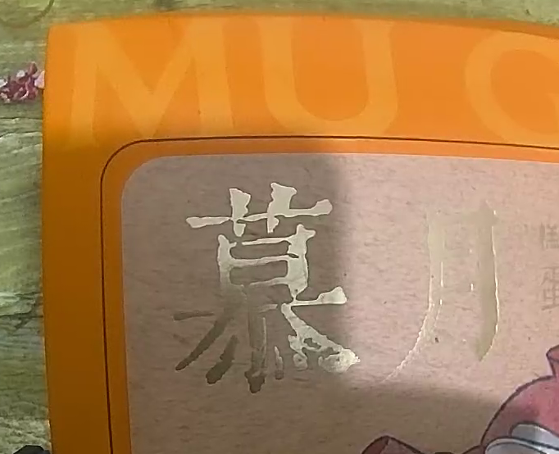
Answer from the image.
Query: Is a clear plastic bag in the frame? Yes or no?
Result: No.
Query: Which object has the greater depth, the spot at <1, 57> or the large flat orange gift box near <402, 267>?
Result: The spot at <1, 57>.
